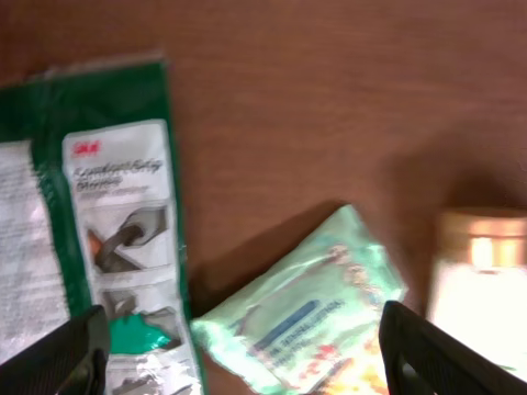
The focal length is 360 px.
finger-to-jar near (483, 296) gap: 6.5in
